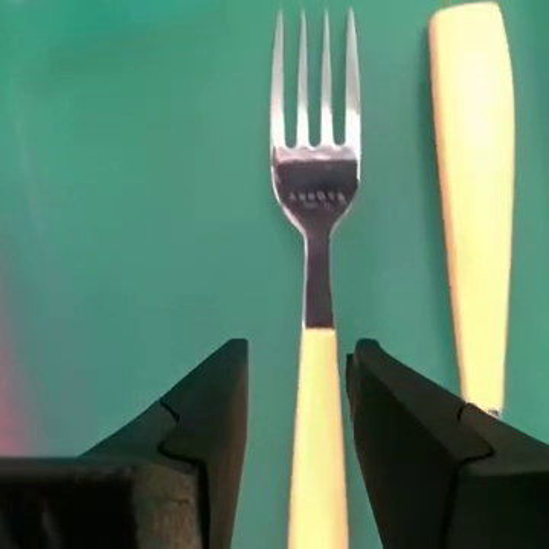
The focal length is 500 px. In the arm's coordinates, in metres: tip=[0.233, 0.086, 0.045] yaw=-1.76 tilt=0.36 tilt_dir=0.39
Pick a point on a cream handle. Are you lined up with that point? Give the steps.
Cream handle: at (319, 412)
Where the gripper would land: (308, 337)
Offset right in the picture ≈ 0.004 m
Offset up in the picture ≈ -0.021 m
Picture right, in the arm's axes = (cos(yaw), sin(yaw)) = (cos(-1.76), sin(-1.76)) = (-0.188, -0.982)
Picture up, in the arm's axes = (-sin(yaw), cos(yaw)) = (0.982, -0.188)
Move = offset right × picture right + offset up × picture up = 0.004 × (-0.188, -0.982) + (-0.021) × (0.982, -0.188) = (-0.021, 0.000) m
New position = tip + move = (0.233, 0.086) + (-0.021, 0.000) = (0.212, 0.086) m
Distance to move = √((-0.021)² + 0.000²) = 0.021 m
Lined up (within 0.02 m)? 0.021 ≥ 0.02, so no
